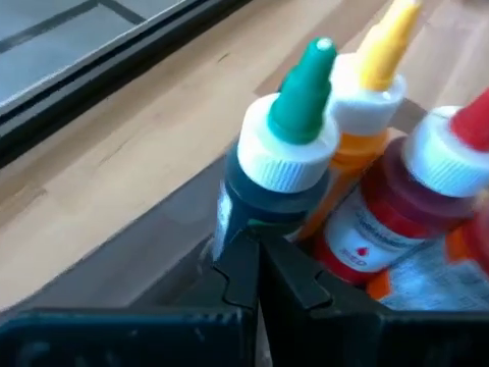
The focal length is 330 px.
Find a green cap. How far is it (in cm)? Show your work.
Position in the image: (294, 112)
Edges: (290, 141), (315, 38)
Apparent size = sqrt((315 - 290)^2 + (141 - 38)^2) = 106 px
True size: about 2.6 cm
Distance from the camera = focal length * true size / apparent size = 330 * 2.6 / 106 = 8.1 cm
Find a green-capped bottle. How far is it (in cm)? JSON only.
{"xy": [234, 220], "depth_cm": 11.3}
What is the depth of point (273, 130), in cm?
9.0
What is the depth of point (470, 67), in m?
0.28
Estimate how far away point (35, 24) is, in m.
1.78
